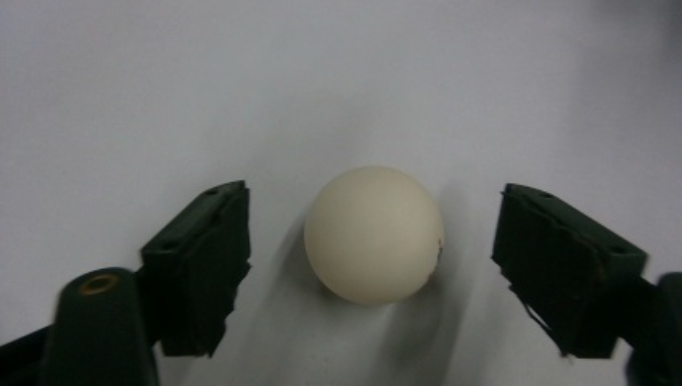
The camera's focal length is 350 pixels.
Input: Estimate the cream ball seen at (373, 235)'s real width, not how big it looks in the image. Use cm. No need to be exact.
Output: The cream ball seen at (373, 235): about 4 centimeters.
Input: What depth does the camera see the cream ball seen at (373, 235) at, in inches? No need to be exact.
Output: Looks like 3 inches.
